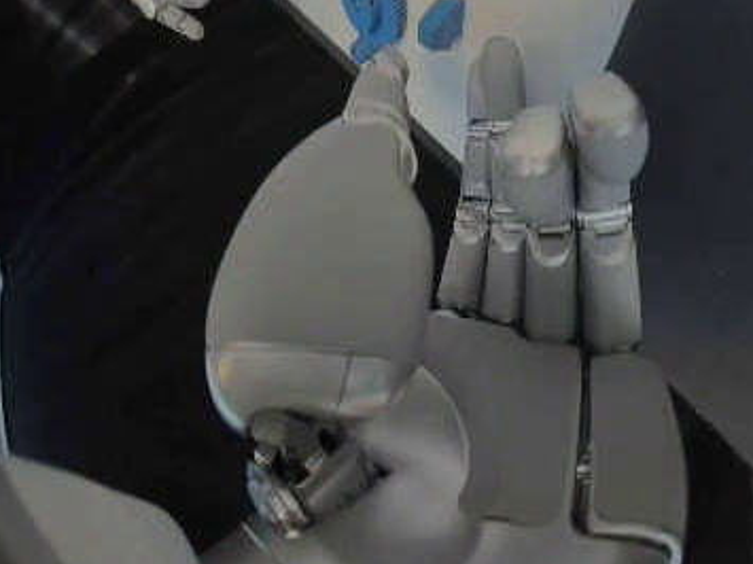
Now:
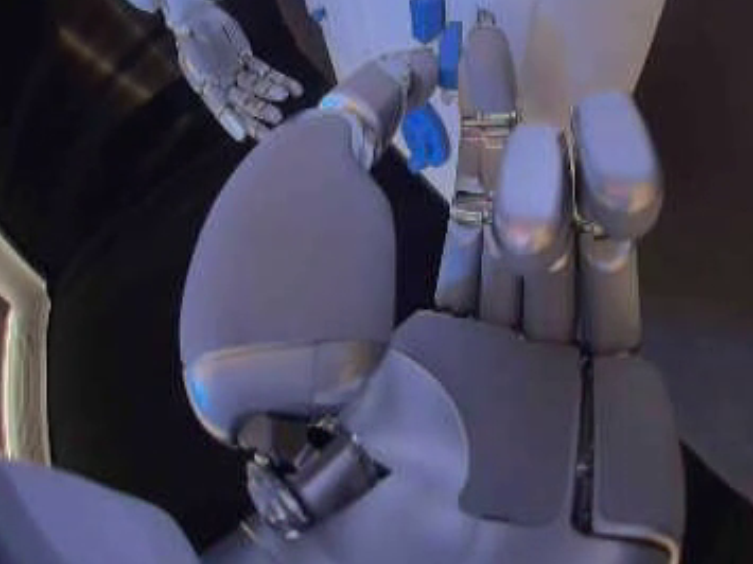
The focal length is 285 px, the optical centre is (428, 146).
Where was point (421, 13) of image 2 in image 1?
out of view
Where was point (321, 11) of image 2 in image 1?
out of view
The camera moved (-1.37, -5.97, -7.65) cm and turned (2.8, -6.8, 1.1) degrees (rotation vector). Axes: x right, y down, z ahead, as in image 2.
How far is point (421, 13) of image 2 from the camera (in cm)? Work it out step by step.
In image 1: out of view, so can't triangulate
Depth ~ 15.1 cm
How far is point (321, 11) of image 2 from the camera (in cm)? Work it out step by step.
In image 1: out of view, so can't triangulate
Depth ~ 30.0 cm
